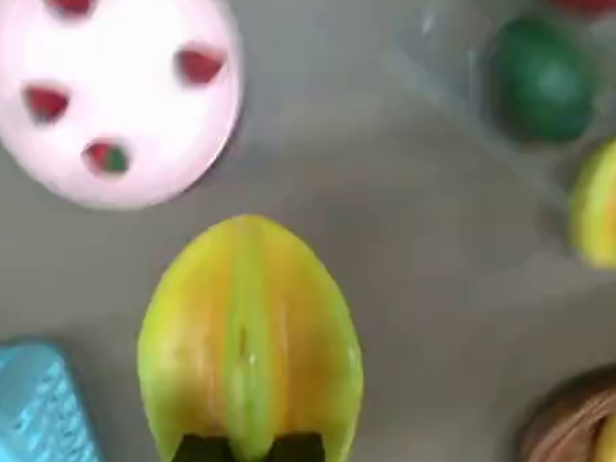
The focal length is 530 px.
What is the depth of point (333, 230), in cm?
47.9
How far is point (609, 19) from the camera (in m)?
0.424
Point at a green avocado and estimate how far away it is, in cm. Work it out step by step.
Location: (543, 79)
Edge pixels: (543, 19), (543, 140)
Apparent span = 140 - 19 = 121 px
True span ≈ 8.2 cm
Depth = focal length * true span / apparent span = 530 * 8.2 / 121 = 35.9 cm
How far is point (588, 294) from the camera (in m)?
0.512
